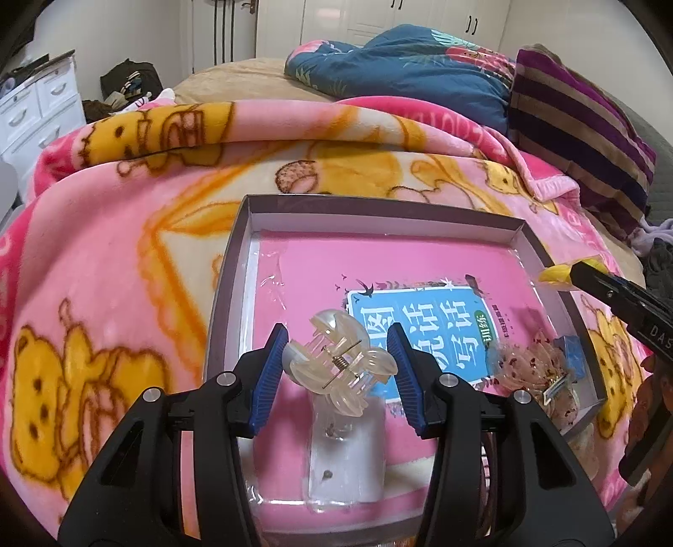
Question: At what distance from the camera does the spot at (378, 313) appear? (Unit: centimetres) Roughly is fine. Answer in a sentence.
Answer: The spot at (378, 313) is at a depth of 18 cm.

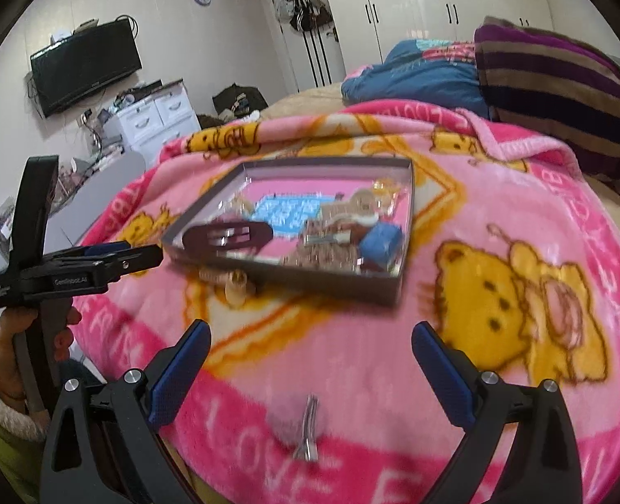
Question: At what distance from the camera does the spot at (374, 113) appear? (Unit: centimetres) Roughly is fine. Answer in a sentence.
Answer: The spot at (374, 113) is at a depth of 50 cm.

